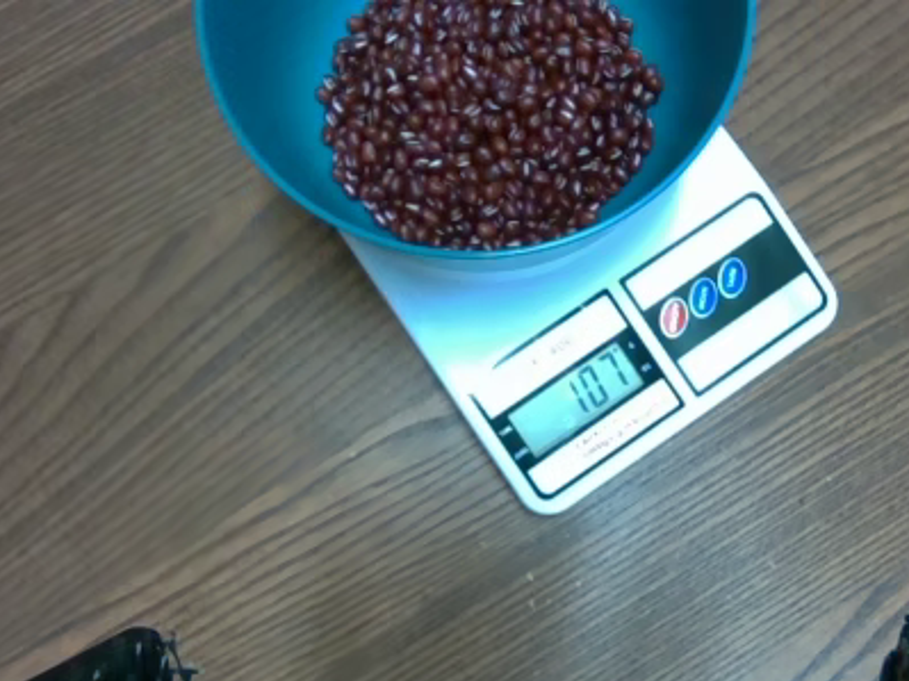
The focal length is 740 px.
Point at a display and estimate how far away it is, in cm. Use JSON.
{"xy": [595, 386], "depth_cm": 29.0}
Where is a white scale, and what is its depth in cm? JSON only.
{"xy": [595, 340], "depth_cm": 29.0}
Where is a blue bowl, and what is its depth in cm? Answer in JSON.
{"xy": [267, 37], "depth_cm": 24.9}
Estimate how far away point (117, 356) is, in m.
0.307
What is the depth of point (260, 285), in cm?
31.2
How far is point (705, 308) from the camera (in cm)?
29.3
